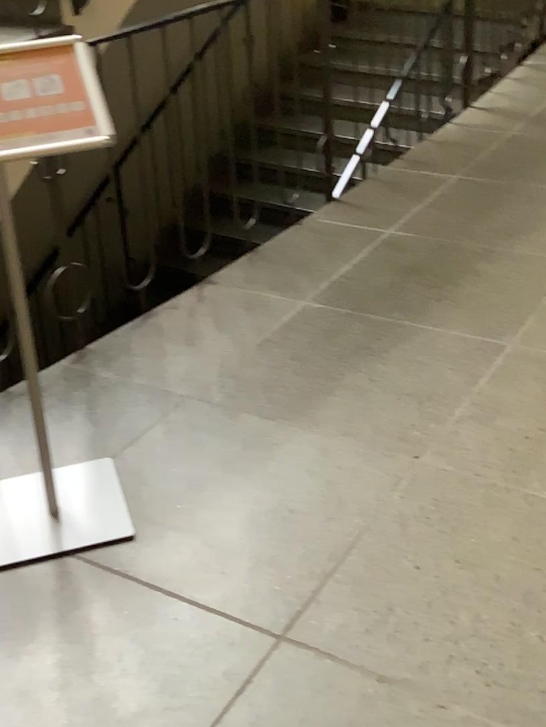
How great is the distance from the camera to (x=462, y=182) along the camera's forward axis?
14.3ft

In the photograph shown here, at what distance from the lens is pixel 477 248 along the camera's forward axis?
3761 mm

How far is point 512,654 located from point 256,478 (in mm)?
773

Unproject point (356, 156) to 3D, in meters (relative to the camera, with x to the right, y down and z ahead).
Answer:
(0.36, -0.88, 4.49)

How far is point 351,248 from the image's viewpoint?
3.81 m

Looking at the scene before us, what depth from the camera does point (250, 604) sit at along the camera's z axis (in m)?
2.22

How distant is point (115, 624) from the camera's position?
2.18 meters

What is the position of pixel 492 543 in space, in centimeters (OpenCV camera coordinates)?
(47, 38, 235)

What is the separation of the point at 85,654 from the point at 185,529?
0.42 m

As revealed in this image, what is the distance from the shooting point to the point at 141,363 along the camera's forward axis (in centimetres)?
313

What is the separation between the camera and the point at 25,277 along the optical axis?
9.97 ft

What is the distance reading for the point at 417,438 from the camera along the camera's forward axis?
8.95 feet

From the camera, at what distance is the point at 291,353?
3.15m

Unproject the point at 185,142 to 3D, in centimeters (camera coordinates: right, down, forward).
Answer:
(-29, -74, 353)
